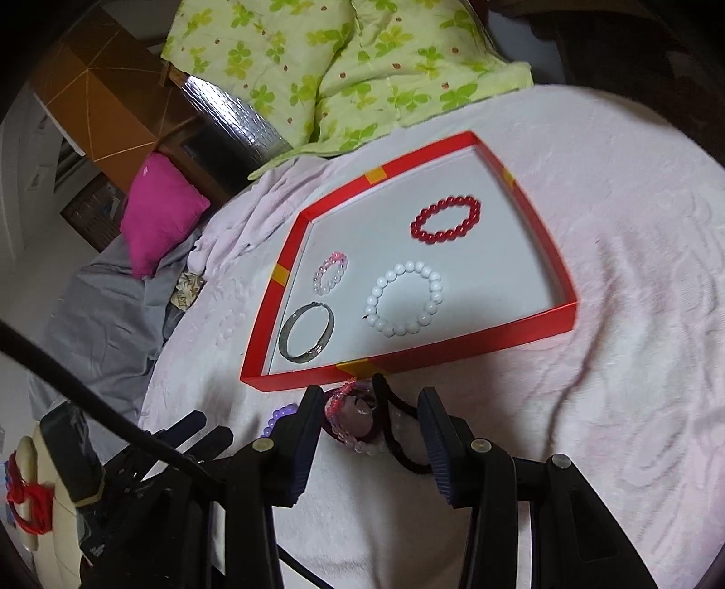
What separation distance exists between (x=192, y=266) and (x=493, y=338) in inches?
31.69

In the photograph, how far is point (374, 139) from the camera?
1.735 ft

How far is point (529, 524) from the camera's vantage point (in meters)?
0.093

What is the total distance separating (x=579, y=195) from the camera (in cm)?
17.7

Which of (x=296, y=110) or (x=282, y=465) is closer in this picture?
(x=282, y=465)

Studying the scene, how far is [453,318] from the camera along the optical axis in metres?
0.184

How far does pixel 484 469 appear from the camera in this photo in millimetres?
67

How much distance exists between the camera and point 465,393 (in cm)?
15.6

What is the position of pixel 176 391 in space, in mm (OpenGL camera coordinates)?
(-338, -127, -398)

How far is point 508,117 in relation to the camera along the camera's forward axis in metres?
0.310

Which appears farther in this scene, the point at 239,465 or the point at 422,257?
the point at 422,257

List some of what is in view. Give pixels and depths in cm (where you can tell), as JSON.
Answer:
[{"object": "black hair tie", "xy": [408, 462]}, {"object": "red tray", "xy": [458, 349], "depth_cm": 15.6}, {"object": "cable", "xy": [91, 399]}]

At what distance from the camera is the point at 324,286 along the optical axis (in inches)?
11.16

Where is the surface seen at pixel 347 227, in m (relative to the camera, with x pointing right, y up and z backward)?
(-0.025, 0.112, -0.327)

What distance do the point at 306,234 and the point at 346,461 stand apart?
308 millimetres

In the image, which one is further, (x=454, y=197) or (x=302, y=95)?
(x=302, y=95)

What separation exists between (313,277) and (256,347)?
10.0cm

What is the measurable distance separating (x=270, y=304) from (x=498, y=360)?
236 mm
